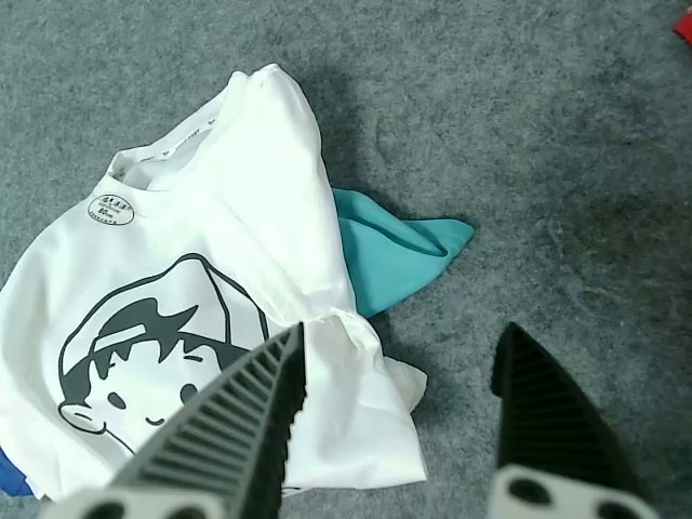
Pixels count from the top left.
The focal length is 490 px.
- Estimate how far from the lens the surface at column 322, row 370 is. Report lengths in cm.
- roughly 24.7 centimeters
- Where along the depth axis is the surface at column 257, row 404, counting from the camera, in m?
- roughly 0.098 meters
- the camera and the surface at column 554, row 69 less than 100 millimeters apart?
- no
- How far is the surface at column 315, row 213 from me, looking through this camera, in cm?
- roughly 26.5 centimeters
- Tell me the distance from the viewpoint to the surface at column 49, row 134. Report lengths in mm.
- roughly 404 millimeters
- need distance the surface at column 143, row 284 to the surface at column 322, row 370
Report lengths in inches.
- roughly 4.6 inches
